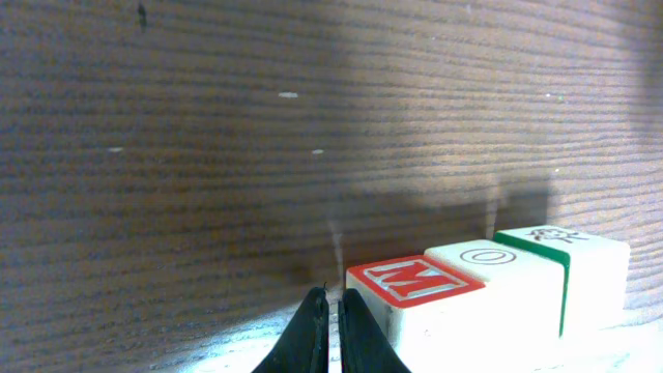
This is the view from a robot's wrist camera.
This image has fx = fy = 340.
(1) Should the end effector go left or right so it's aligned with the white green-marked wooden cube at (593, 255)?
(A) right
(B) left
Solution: A
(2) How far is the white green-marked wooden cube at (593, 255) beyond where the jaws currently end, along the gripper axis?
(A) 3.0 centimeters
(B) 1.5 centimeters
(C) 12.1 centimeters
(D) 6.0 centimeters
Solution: B
